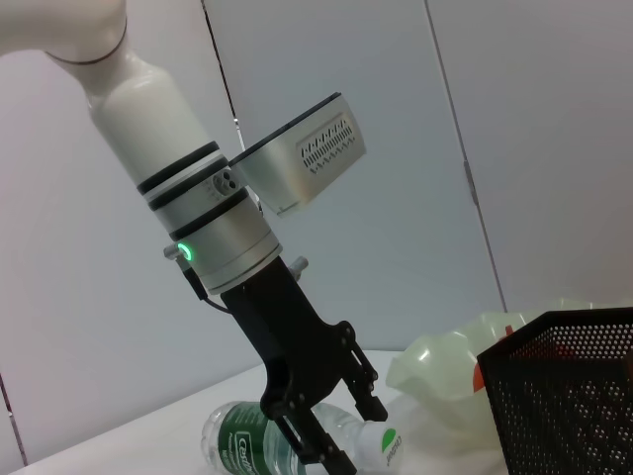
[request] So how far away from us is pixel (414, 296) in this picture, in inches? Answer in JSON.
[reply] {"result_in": 29.0}
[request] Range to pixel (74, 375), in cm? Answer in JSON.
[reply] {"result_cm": 78.6}
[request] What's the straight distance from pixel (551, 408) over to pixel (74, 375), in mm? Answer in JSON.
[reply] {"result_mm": 677}
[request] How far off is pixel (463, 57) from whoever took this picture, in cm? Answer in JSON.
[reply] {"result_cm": 60.3}
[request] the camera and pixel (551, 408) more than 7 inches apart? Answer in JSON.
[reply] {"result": true}
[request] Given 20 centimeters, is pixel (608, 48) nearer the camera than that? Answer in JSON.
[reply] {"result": false}
